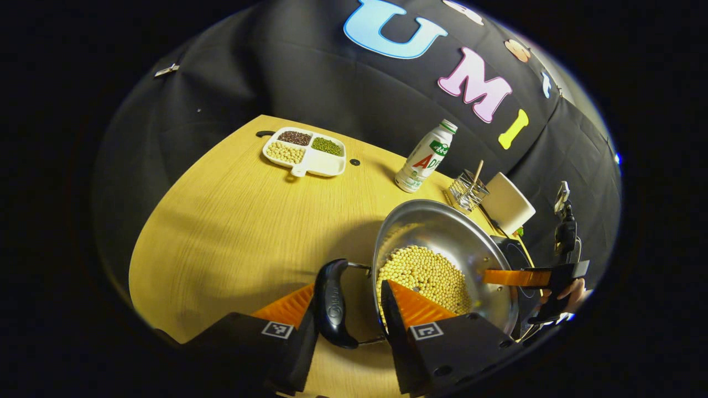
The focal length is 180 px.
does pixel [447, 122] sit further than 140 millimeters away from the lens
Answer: yes
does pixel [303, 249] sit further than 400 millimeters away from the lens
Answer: no
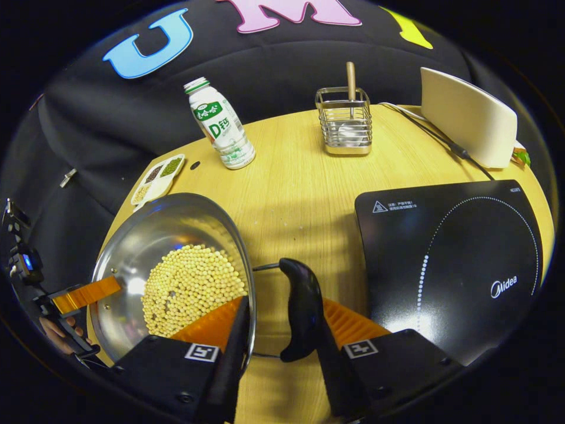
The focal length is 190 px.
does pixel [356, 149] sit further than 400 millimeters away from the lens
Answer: no
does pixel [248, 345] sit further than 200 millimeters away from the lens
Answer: no
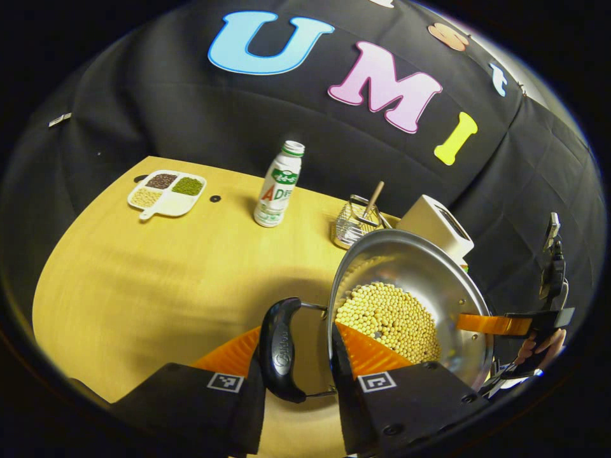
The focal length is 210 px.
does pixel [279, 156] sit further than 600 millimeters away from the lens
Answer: no
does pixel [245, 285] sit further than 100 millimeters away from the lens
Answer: yes
